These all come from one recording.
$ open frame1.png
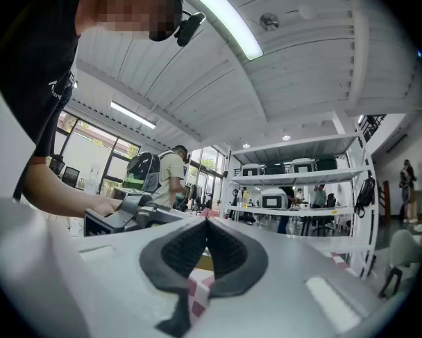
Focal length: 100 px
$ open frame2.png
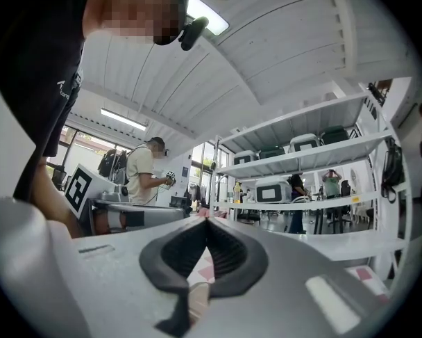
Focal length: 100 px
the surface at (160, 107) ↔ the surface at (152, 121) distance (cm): 69
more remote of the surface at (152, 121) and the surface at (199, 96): surface at (152, 121)
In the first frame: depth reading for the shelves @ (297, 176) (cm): 112
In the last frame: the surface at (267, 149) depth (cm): 124
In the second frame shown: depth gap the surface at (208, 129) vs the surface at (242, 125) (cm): 56
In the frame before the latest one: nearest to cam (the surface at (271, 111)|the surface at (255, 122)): surface at (271, 111)
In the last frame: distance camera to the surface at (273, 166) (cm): 121
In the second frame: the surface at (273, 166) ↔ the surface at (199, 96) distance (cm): 203
